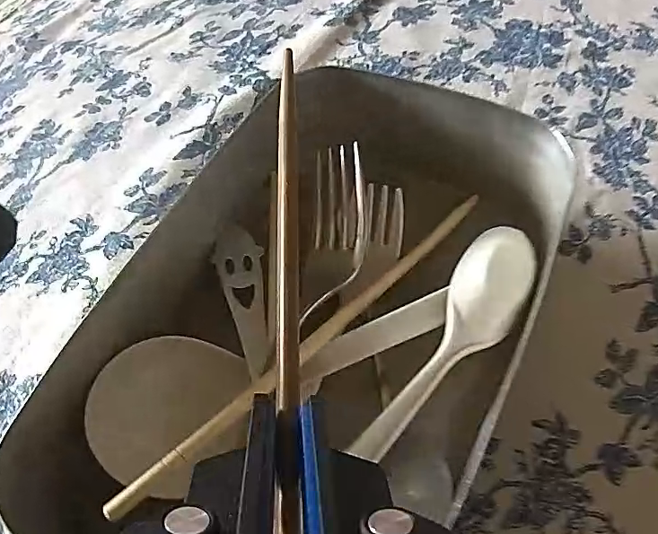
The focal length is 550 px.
Operator: Give the depth of the metal tray located at (547, 176) relative to the camera.
Robot: 19.6 centimetres
Operator: Distance of the white plastic spoon located at (479, 293) from the lens?
Robot: 18.4 centimetres
Operator: How far back from the lens is the light bamboo chopstick located at (336, 328)?
Robot: 18.6 centimetres
Operator: Any idea how far the round pale disc located at (156, 400) is from the white plastic spoon located at (479, 293)?
Robot: 11.3 centimetres
Operator: Which is closest to the camera between the round pale disc located at (156, 400) and the spot at (34, 302)?
Robot: The round pale disc located at (156, 400)
